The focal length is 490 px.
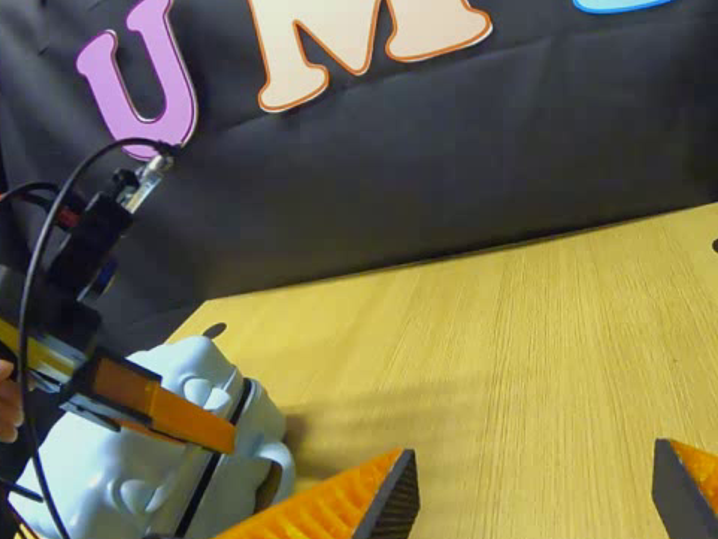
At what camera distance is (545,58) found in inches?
21.89

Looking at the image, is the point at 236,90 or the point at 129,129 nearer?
the point at 236,90

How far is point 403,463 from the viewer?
0.148m

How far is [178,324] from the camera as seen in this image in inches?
40.63

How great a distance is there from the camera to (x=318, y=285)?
85.7cm

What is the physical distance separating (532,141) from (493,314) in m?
0.284

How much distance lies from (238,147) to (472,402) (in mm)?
579

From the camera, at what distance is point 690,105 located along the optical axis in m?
0.513

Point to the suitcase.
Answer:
[145, 456]

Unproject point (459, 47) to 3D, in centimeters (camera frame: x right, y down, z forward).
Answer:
(11.6, -34.9, 58.9)

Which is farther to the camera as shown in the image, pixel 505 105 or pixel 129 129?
pixel 129 129

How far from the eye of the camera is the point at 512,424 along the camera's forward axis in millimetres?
407

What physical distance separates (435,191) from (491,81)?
205 millimetres

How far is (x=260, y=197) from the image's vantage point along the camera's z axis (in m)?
0.800

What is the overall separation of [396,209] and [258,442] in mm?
445

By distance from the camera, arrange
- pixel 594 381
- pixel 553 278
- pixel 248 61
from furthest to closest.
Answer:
pixel 248 61 > pixel 553 278 > pixel 594 381

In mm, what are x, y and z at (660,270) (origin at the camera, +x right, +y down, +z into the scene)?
(363, 4, 500)

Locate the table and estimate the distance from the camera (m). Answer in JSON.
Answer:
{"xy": [587, 388], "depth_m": 0.401}

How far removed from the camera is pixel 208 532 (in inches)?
13.88
